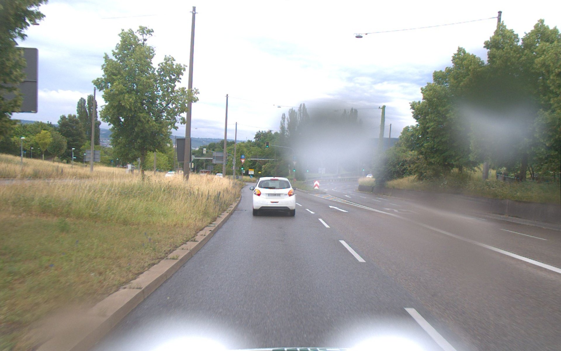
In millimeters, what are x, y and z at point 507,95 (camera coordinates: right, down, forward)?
(11916, -3925, 25336)

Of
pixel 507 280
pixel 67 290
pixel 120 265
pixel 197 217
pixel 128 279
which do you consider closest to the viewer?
pixel 67 290

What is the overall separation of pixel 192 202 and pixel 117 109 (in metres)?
8.87

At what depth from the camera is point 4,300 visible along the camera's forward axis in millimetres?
4818

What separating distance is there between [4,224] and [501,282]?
954 centimetres

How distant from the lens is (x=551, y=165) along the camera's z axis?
25.0 m

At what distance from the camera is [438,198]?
3576cm

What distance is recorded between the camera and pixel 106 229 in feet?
35.1

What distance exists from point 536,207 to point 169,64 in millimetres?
19602

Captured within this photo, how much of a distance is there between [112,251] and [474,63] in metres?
24.4

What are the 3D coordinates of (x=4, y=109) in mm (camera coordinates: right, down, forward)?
(-5219, -1126, 8783)

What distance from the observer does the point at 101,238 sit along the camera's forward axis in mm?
9283

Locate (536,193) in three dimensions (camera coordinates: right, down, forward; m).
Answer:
(11.91, 0.94, 22.39)

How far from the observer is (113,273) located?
6.41 m

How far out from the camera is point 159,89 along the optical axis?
81.1 ft

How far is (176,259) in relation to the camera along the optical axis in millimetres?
7705

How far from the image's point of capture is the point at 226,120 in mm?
65004

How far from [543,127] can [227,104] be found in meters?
49.5

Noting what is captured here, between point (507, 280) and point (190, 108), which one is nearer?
point (507, 280)

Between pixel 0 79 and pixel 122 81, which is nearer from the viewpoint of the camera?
pixel 0 79

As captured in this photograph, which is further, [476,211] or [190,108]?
[190,108]

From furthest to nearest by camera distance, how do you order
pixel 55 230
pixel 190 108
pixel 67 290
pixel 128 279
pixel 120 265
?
pixel 190 108 → pixel 55 230 → pixel 120 265 → pixel 128 279 → pixel 67 290

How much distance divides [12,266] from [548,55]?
711 inches
